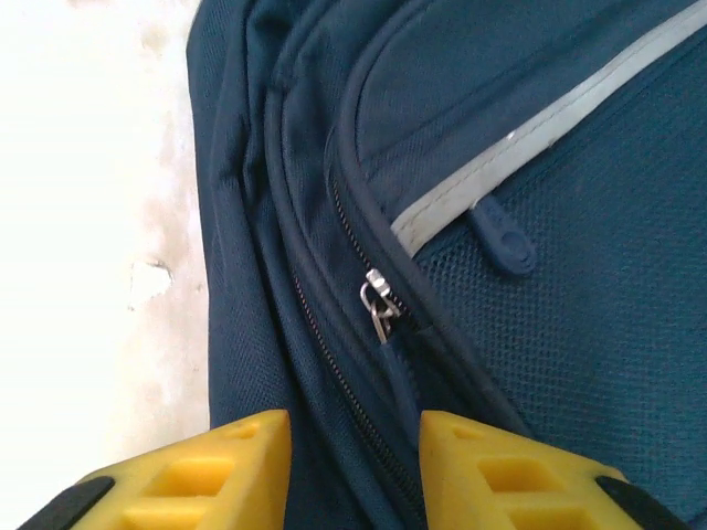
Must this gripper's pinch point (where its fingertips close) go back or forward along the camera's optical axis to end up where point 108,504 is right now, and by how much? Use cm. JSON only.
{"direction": "back", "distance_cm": 3.6}

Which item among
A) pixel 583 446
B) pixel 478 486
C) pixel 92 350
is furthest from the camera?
pixel 92 350

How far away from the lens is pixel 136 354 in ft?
0.463

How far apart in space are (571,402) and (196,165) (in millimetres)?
139

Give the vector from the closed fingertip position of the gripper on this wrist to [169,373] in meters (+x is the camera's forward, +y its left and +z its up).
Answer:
(0.050, 0.062, 0.001)

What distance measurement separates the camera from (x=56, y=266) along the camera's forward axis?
13.8 cm

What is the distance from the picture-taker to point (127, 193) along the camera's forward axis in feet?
0.482

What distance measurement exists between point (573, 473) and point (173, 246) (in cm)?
13.2

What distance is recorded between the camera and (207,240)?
0.481ft

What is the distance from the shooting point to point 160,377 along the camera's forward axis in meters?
0.142

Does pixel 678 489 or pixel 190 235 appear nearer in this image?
pixel 678 489

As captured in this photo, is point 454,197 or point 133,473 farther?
point 454,197

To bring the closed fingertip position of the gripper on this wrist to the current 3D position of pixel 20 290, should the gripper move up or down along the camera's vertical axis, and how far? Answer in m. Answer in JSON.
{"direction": "up", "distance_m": 0.029}

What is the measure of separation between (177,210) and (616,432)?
0.149 metres

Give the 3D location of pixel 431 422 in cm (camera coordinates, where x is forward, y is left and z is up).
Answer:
(8.4, -1.5, -3.0)

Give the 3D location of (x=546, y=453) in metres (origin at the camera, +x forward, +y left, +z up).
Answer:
(0.071, -0.032, -0.030)

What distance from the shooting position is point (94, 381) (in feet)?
0.449

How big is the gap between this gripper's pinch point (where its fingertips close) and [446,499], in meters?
0.026

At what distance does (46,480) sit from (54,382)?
0.095 feet

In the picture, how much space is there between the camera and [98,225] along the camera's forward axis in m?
0.143

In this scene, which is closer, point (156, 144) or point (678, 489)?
point (678, 489)

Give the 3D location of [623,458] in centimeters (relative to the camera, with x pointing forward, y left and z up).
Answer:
(11.0, -6.9, -4.9)

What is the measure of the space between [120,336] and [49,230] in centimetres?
4.1

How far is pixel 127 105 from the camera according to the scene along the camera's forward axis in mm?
151

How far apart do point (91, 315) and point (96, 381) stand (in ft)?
0.070

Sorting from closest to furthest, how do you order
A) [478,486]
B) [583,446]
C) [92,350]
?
[478,486], [583,446], [92,350]

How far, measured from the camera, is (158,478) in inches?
2.54
